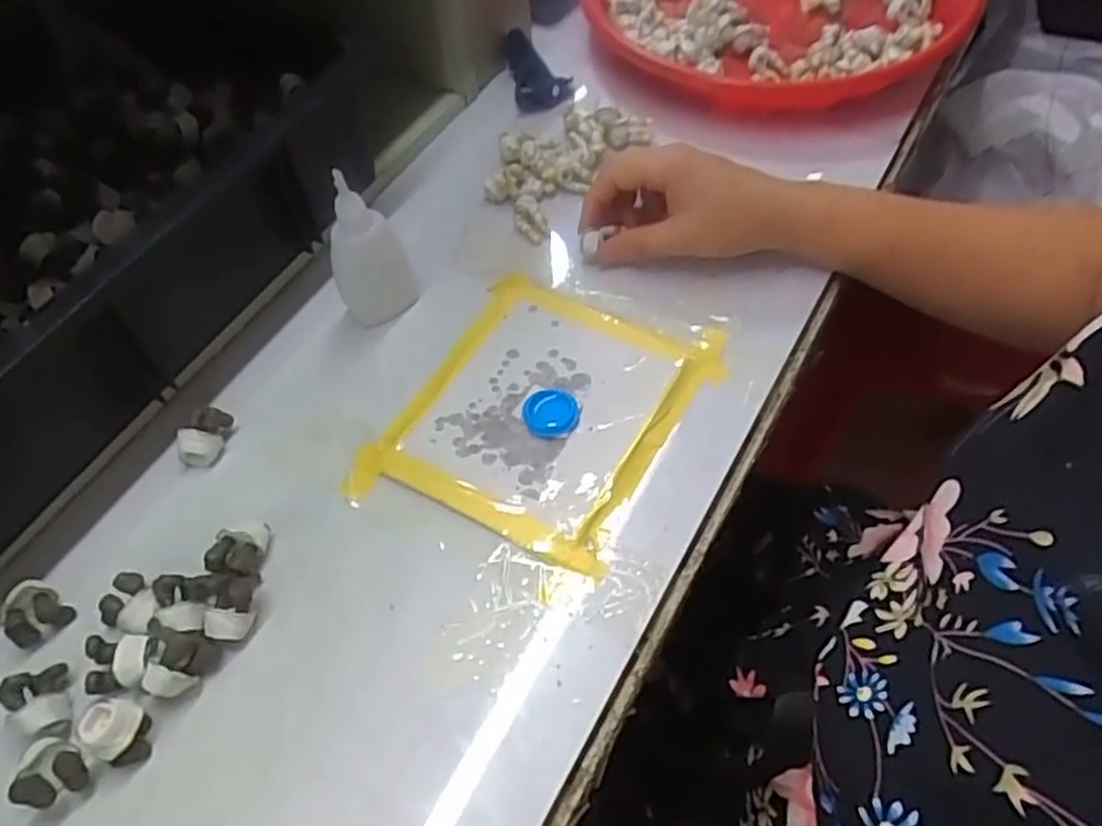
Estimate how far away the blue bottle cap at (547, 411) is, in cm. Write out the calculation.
Opposite edges: (521, 414), (580, 414)
Real size: about 3.1 cm
Size in the image = 580 - 521 = 59 px
Focal length: about 770 px
Depth = focal length * real size / size in the image = 770 * 3.1 / 59 = 40.5 cm
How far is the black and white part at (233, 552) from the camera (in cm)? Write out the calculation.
Opposite edges: (206, 550), (268, 550)
Real size: about 3.0 cm
Size in the image = 268 - 206 = 62 px
Depth = focal length * real size / size in the image = 770 * 3.0 / 62 = 37.3 cm
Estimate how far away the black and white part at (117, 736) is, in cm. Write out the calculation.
Opposite edges: (74, 730), (149, 730)
Real size: about 3.1 cm
Size in the image = 149 - 74 = 75 px
Depth = focal length * real size / size in the image = 770 * 3.1 / 75 = 31.8 cm
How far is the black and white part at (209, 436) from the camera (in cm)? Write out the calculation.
Opposite edges: (218, 408), (186, 467)
Real size: about 3.5 cm
Size in the image = sqrt((218 - 186)^2 + (467 - 408)^2) = 67 px
Depth = focal length * real size / size in the image = 770 * 3.5 / 67 = 40.2 cm
